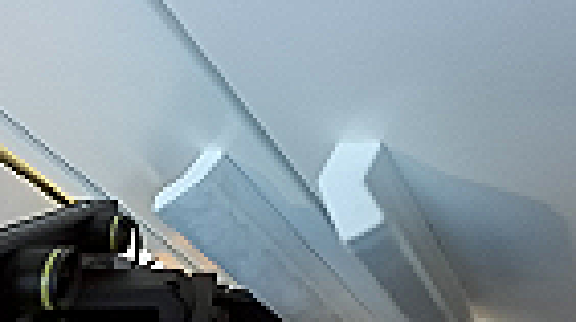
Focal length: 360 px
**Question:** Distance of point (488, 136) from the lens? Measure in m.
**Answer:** 0.073 m, roughly.

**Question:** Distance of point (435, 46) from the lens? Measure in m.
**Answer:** 0.065 m, roughly.

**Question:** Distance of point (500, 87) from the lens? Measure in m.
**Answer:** 0.064 m, roughly.

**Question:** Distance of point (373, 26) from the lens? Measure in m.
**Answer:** 0.068 m, roughly.

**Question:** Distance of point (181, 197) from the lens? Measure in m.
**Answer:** 0.125 m, roughly.

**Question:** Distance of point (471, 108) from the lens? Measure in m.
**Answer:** 0.070 m, roughly.

